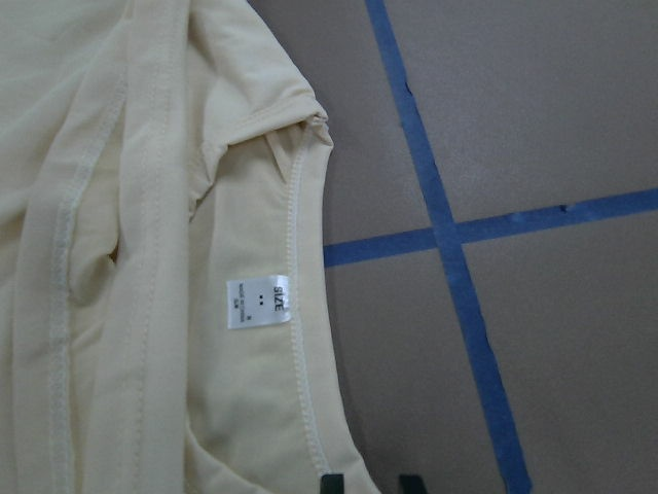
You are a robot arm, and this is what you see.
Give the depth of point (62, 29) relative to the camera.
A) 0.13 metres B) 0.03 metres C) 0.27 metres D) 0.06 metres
C

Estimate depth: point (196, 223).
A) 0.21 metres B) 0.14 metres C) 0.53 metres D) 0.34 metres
A

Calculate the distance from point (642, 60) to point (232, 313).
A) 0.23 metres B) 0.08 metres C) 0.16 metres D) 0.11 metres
A

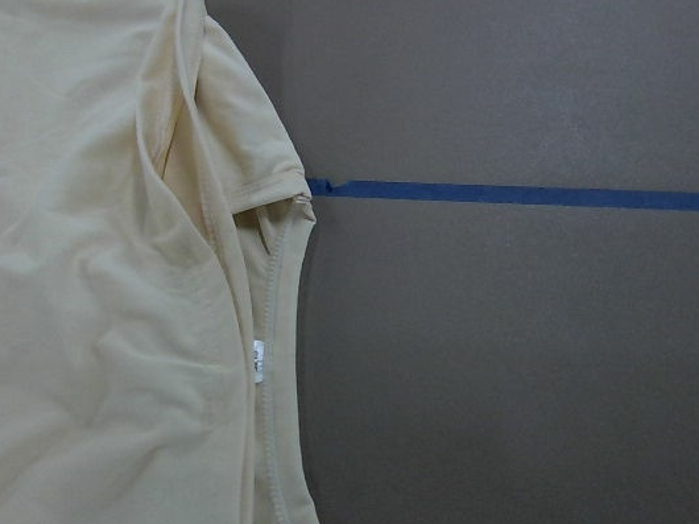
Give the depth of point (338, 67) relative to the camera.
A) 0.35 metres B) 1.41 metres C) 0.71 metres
A

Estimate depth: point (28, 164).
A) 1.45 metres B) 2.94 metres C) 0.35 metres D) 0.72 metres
C

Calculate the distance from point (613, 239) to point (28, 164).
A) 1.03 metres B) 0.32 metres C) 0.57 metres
B

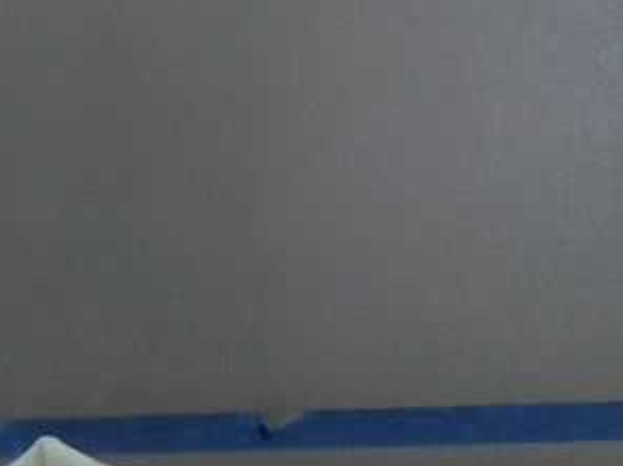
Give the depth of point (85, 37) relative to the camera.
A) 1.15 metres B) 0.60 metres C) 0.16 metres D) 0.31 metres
D

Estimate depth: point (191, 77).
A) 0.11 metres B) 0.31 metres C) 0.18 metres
B

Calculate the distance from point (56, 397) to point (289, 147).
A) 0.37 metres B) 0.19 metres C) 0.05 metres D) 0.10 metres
D

